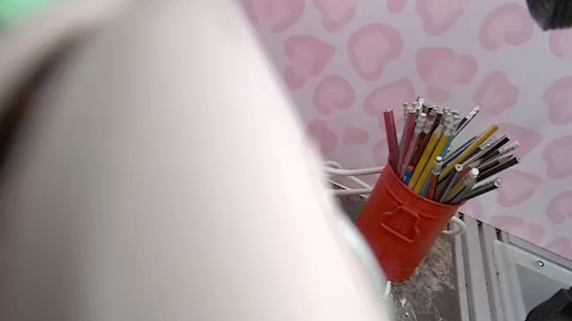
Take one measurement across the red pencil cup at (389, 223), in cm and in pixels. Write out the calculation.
Physical size ≈ 8.5 cm
Opposite edges: (363, 209), (431, 246)
Size in the image = √((431 − 363)² + (246 − 209)²) = 77 px
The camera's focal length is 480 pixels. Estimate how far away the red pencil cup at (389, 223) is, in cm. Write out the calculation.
Depth = focal length × physical size ÷ size in the image = 480 × 8.5 ÷ 77 = 53.0 cm
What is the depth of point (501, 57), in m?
0.613
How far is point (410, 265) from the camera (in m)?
0.567
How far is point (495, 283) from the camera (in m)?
0.637
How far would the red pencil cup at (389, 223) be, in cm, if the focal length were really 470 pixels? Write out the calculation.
Depth = focal length × physical size ÷ size in the image = 470 × 8.5 ÷ 77 = 51.9 cm
